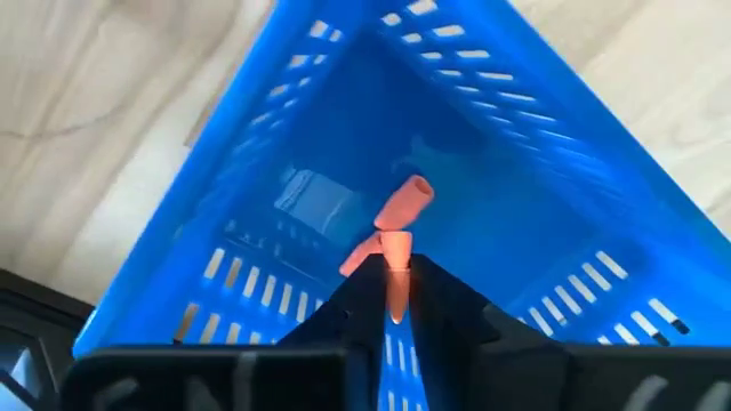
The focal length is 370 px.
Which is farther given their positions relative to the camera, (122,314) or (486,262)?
(486,262)

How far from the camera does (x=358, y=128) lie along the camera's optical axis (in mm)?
121

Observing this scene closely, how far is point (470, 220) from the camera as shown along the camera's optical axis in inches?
5.58

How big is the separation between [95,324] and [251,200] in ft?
0.217

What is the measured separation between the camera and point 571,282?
0.486ft

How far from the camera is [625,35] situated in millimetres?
117

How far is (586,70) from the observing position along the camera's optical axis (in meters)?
0.121

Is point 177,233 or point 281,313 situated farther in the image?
point 281,313

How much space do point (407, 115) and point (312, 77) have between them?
3.2cm

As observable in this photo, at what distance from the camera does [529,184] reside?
0.137m

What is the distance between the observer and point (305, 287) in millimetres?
145

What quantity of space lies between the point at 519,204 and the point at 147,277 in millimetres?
123

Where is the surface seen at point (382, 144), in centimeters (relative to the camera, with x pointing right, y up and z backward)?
(0.5, 2.2, -12.4)

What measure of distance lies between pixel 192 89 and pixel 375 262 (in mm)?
77

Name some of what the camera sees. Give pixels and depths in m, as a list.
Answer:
- small orange eraser [395, 274]: 0.099 m
- blue bin [342, 136]: 0.122 m

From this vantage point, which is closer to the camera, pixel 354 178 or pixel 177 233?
pixel 177 233

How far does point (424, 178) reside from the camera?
131 mm

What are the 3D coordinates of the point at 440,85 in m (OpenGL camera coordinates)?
(0.022, 0.038, -0.114)
